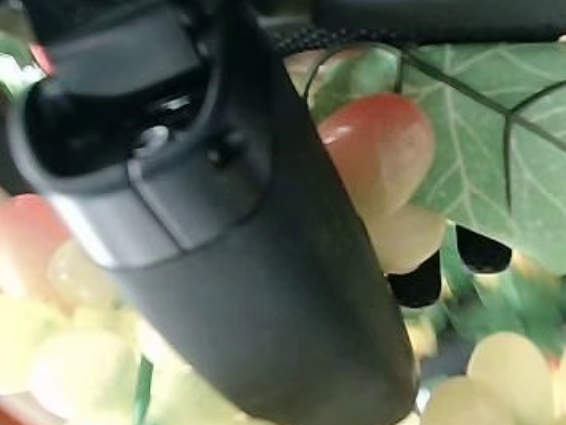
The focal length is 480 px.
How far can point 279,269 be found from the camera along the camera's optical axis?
0.201 ft

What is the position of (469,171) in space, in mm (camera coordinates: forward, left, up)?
(87, -35, 8)

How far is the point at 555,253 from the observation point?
8.8 centimetres

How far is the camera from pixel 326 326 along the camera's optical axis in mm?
67

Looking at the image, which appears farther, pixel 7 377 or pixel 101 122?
pixel 7 377

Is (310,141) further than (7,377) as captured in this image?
No

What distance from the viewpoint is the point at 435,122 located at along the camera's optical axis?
85 mm

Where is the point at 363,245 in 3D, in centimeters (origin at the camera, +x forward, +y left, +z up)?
(7.2, -1.2, -0.5)

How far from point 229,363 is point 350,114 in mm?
44

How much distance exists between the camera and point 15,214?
0.305ft

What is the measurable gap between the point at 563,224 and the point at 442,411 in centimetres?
4.3

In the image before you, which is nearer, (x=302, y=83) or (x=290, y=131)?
(x=290, y=131)

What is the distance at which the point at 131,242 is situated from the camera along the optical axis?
0.058 meters

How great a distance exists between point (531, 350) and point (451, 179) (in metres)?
0.044

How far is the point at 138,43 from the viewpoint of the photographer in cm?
5.5

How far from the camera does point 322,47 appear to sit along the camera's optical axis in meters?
0.085

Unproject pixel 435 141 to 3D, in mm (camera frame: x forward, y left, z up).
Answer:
(85, -28, 13)

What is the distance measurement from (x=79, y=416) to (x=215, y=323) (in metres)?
0.039

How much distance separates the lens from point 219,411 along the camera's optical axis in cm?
7.7

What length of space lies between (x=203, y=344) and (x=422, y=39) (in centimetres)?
5.8

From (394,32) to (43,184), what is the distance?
0.053 metres
